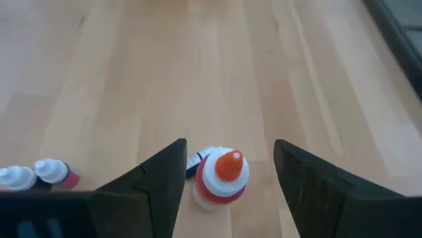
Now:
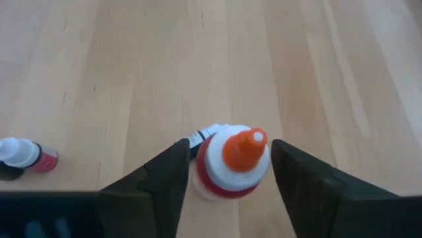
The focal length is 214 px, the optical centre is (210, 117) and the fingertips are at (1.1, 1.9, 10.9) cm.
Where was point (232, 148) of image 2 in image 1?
[222, 163]
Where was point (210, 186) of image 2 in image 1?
[207, 194]
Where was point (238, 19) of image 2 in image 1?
[229, 56]
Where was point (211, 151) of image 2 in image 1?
[207, 166]
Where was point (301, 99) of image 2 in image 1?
[283, 125]
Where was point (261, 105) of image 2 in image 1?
[249, 130]
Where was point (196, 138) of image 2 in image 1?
[195, 159]
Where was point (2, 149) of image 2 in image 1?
[43, 168]
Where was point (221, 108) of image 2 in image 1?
[215, 133]
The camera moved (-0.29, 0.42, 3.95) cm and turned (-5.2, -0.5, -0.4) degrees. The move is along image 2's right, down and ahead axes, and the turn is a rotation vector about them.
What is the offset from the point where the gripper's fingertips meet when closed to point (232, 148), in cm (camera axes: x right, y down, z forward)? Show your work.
In image 1: (222, 163)
Lens distortion: small
With the camera's turn undone = (222, 163) rotated by (5.2, 0.5, 0.4) degrees = (223, 143)
Shift in x = 223 - 232 = -9 px, too small to triangulate
Depth by eye ≈ 7.7 cm
Right of the camera = (x - centre x) · depth / focal length = (232 - 210) · 7.7 / 214 = 0.8 cm
Down from the camera = (y - centre y) · depth / focal length = (148 - 117) · 7.7 / 214 = 1.1 cm
Offset = (right, down, depth) - fingertips = (0.8, 1.1, 7.7) - (1.1, 1.9, 10.9) = (-0.3, -0.8, -3.2) cm
If I closed now, would that point be between the fingertips? no
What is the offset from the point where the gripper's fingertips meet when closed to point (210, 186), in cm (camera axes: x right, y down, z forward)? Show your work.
In image 1: (207, 194)
Lens distortion: small
With the camera's turn undone = (207, 194) rotated by (5.2, 0.5, 0.4) degrees = (208, 173)
Shift in y = 173 - 186 = -13 px
Pixels from centre = 173 - 117 = 56 px
Depth = (focal length · move down - pixels from centre · move ahead) / shift = (214 · 0.42 - 56 · 3.95) / (-13) = (89.88 - 221.2) / (-13) = -131.32 / (-13) = 10.1 cm
Right of the camera = (x - centre x) · depth / focal length = (210 - 210) · 10.1 / 214 = 0.0 cm
Down from the camera = (y - centre y) · depth / focal length = (186 - 117) · 10.1 / 214 = 3.3 cm
Offset = (right, down, depth) - fingertips = (0.0, 3.3, 10.1) - (1.1, 1.9, 10.9) = (-1.1, 1.4, -0.8) cm
If I closed now, would that point be between the fingertips? maybe
